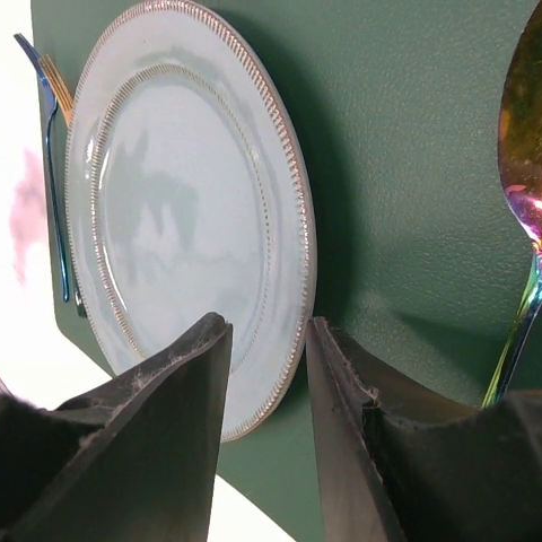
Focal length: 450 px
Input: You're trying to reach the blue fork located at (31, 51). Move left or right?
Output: Should be left.
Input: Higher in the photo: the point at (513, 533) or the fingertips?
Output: In the photo, the fingertips appear higher than the point at (513, 533).
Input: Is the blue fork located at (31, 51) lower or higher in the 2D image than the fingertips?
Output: The blue fork located at (31, 51) is higher in the 2D image.
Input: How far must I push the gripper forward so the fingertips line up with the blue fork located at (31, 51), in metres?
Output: Approx. 0.258 metres.
